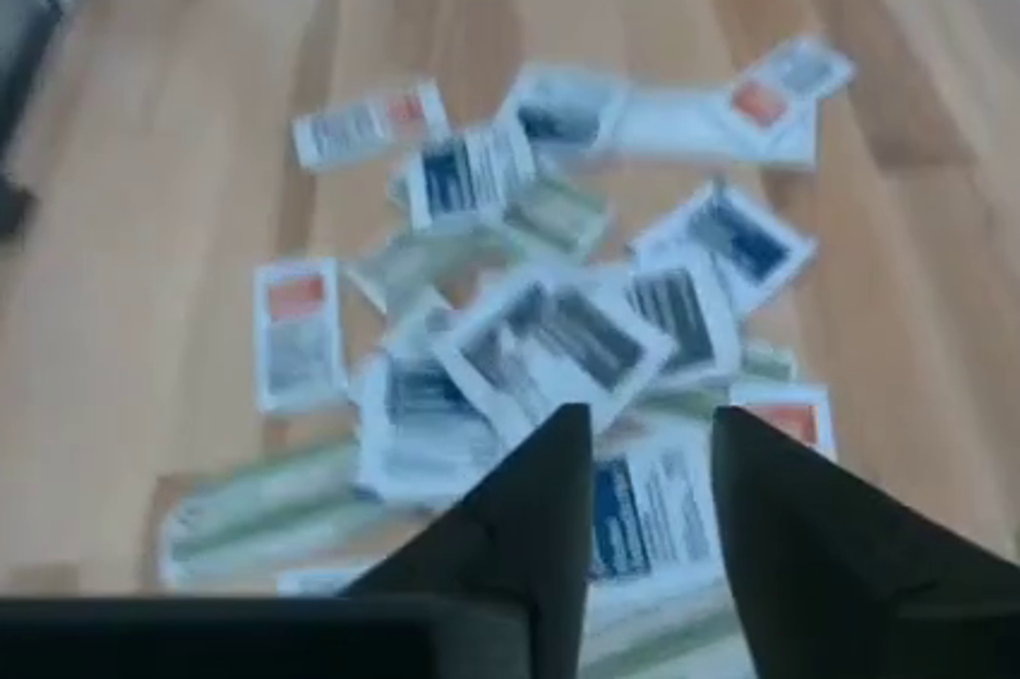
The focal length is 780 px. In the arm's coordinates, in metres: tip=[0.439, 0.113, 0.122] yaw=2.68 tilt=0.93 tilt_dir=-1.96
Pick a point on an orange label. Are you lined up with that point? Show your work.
Orange label: pixel (298, 296)
Where the gripper would land, going straight down: (664, 619)
Error right in the picture ≈ -0.129 m
Error up in the picture ≈ 0.113 m
Picture right, in the arm's axes = (cos(yaw), sin(yaw)) = (cos(2.68), sin(2.68)) = (-0.895, 0.445)
Picture up, in the arm's axes = (-sin(yaw), cos(yaw)) = (-0.445, -0.895)
Move = error right * picture right + error up * picture up = -0.129 * (-0.895, 0.445) + 0.113 * (-0.445, -0.895) = (0.065, -0.159) m
Target = tip + move = (0.439, 0.113) + (0.065, -0.159) = (0.504, -0.046) m
Length of the move = sqrt(0.065^2 + (-0.159)^2) = 0.172 m
Lined up (within 0.02 m)? 0.172 >= 0.02, so no
